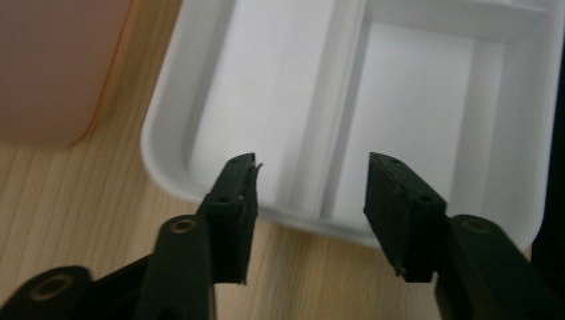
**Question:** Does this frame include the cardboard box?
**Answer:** Nope

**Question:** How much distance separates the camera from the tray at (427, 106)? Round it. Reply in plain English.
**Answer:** Along the camera's viewing axis, the tray at (427, 106) is 14 centimeters out.

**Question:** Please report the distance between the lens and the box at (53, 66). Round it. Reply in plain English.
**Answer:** The box at (53, 66) has a depth from the camera of 12 centimeters.

